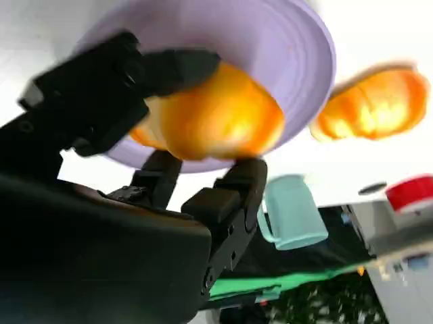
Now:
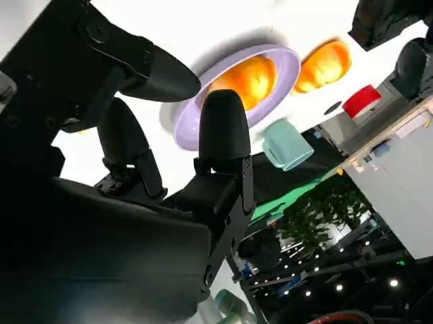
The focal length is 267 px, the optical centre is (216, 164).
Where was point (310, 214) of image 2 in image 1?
[313, 304]
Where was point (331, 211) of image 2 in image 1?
[338, 310]
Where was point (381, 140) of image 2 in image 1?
[420, 252]
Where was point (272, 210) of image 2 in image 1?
[265, 289]
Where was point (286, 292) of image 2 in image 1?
out of view
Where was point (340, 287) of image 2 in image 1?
out of view
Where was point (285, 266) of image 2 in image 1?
out of view
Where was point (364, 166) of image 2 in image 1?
[391, 275]
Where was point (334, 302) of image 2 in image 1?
out of view
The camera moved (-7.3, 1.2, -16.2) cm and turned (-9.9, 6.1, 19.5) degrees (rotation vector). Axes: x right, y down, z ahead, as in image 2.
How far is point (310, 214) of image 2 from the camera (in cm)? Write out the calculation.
Same point in image 1: (313, 304)
Lens distortion: small
Without the rotation = (313, 304) rotated by (9.9, -6.1, -19.5) degrees = (307, 215)
Disparity in x = 307 - 310 = -3 px, too small to triangulate
Depth ≈ 404.4 cm
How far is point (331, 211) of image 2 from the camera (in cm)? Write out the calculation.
Same point in image 1: (338, 310)
Lens distortion: small
Without the rotation = (338, 310) rotated by (9.9, -6.1, -19.5) degrees = (329, 212)
Disparity in x = 329 - 331 = -2 px, too small to triangulate
Depth ≈ 394.2 cm
